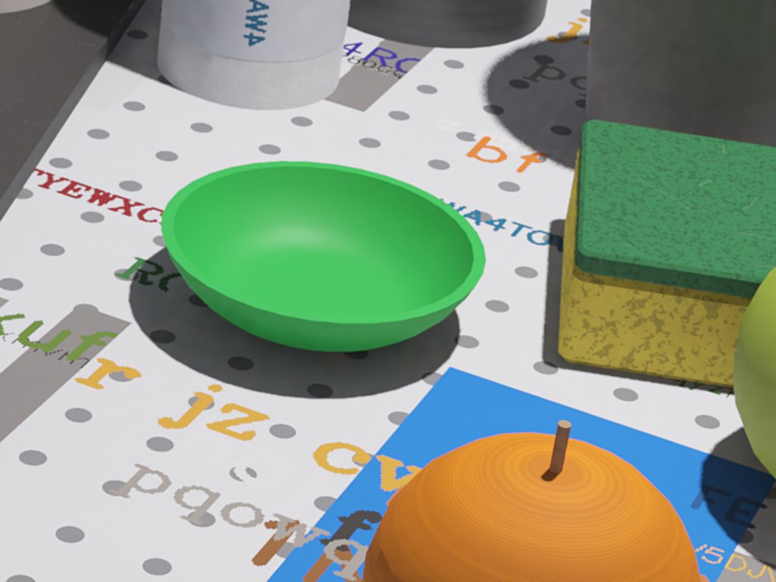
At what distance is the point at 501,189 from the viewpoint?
0.75 metres

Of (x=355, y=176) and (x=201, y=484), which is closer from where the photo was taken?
(x=201, y=484)

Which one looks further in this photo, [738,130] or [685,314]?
[738,130]

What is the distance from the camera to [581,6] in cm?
86.1

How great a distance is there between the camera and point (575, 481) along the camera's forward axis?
0.52 metres

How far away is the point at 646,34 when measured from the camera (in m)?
0.73

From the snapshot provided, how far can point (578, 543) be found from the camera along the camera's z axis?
1.664ft

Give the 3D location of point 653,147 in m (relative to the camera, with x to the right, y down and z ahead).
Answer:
(0.068, -0.037, 0.709)

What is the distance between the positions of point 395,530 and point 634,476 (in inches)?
1.85

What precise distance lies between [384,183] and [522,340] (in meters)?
0.06

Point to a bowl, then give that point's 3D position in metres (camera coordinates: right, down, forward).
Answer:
[321,253], at (-0.017, -0.009, 0.695)

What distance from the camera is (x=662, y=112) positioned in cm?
74.4

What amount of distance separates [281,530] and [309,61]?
20.6 cm

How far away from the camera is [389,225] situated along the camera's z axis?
697 millimetres

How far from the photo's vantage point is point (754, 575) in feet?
1.99

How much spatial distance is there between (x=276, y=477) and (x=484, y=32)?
245mm

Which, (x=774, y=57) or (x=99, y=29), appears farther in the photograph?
(x=99, y=29)

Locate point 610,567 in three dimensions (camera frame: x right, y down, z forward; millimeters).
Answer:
(41, 50, 507)
